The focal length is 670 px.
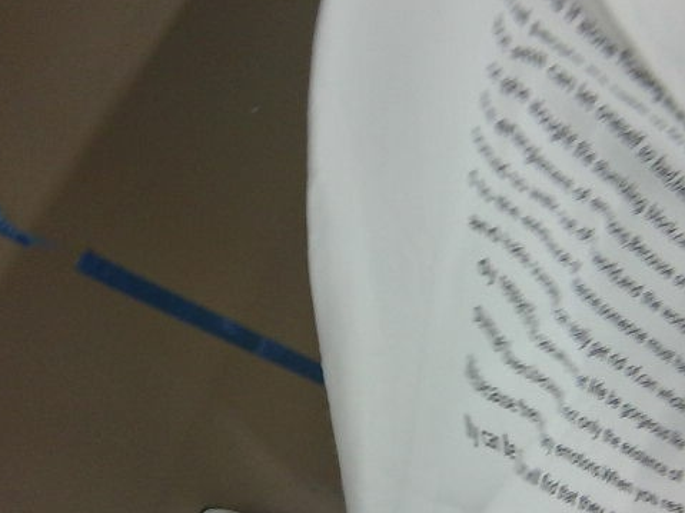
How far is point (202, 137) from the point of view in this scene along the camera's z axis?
30.2 centimetres

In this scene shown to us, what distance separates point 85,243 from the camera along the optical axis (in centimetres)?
28.6

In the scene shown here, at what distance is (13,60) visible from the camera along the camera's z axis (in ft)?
0.879

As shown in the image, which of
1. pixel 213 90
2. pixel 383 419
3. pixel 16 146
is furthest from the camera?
pixel 213 90

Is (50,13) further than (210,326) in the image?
No

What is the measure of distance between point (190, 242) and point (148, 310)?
0.037m

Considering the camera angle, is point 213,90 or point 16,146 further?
point 213,90

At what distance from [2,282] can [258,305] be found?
11.3 centimetres

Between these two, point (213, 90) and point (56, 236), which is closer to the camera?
point (56, 236)

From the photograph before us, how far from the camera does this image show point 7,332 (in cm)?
27.6

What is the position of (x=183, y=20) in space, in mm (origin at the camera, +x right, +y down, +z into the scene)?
(-69, -103, 294)

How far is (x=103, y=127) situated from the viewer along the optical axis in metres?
0.285

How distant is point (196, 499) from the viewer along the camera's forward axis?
31.7 cm

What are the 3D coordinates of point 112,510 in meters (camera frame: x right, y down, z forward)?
(-0.107, 0.118, 0.300)

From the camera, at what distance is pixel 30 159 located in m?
0.274

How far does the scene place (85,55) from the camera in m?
0.279

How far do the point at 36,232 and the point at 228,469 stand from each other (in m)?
0.143

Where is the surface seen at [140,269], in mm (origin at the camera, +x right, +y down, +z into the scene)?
(-91, 6, 297)

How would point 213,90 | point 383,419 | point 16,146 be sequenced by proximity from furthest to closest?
1. point 213,90
2. point 16,146
3. point 383,419

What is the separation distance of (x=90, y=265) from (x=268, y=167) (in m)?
0.092

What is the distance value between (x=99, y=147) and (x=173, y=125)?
0.034 metres

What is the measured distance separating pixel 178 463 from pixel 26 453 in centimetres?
6.7

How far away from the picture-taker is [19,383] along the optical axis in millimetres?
279
